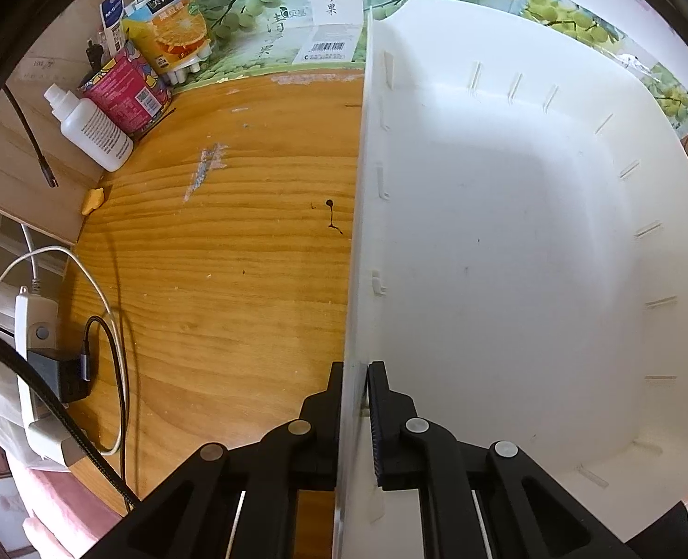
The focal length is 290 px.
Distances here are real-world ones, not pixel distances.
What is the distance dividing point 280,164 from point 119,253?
0.532ft

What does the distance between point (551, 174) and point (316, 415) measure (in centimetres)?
22.8

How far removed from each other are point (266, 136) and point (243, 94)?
0.08m

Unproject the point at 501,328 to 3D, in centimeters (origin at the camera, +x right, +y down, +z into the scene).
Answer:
(9.3, 2.8, 14.9)

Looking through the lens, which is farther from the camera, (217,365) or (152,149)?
(152,149)

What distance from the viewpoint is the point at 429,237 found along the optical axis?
16.6 cm

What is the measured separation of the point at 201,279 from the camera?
0.582ft

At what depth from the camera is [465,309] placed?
154mm

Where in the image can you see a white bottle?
(91, 125)

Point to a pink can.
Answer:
(126, 93)

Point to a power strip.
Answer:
(29,316)

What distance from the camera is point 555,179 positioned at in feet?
0.55

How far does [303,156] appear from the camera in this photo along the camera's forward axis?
192 millimetres

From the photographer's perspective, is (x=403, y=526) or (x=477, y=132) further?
(x=477, y=132)

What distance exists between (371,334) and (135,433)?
7.87 inches

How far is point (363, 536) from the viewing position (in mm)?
122

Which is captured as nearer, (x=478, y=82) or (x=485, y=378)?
(x=485, y=378)

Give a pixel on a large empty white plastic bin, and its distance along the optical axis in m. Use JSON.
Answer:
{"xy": [518, 246], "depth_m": 0.159}

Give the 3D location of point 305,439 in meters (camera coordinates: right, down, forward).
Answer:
(-0.011, 0.044, 0.070)

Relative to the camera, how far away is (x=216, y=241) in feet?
0.60

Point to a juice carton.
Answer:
(173, 30)

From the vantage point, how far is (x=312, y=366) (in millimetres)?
157

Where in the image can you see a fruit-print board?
(281, 28)
